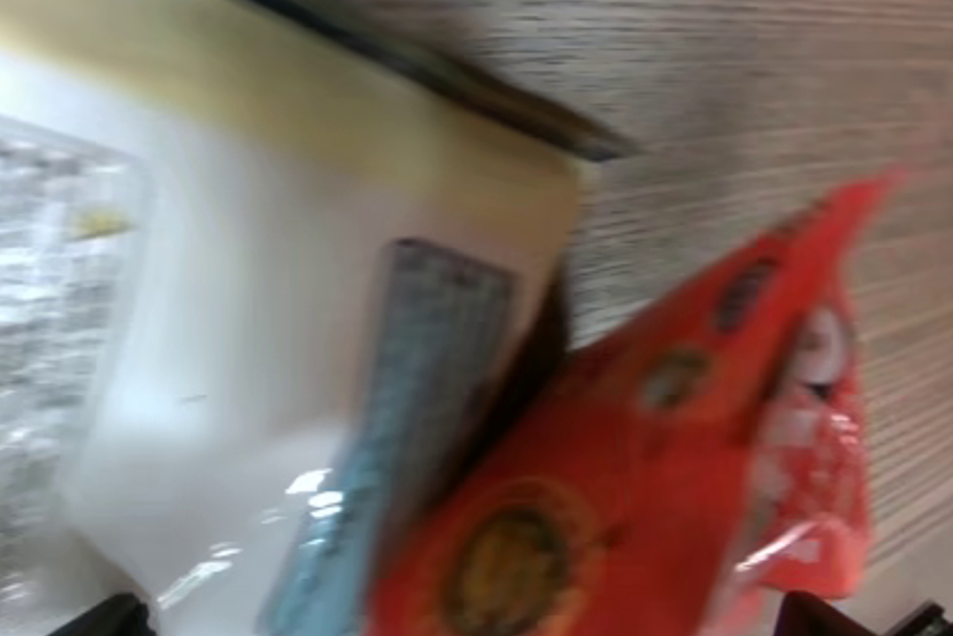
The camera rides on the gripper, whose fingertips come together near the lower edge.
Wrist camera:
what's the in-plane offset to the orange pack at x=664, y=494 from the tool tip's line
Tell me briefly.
25 mm right and 19 mm up.
